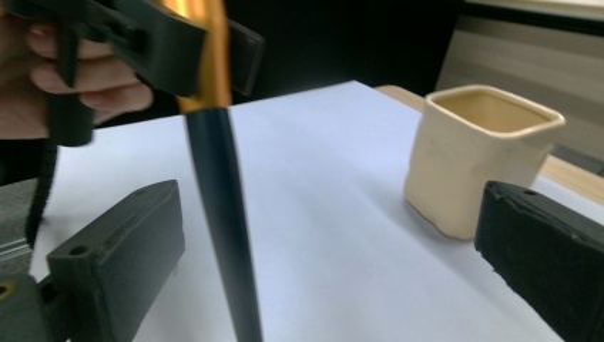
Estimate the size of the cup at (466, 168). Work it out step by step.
Real span ≈ 13.2 cm
Opposite edges: (437, 227), (504, 92)
Span in pixels = √((504 − 437)² + (227 − 92)²) = 151 px
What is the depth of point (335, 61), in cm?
81.9
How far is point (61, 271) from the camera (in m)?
0.06
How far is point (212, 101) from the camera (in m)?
0.10
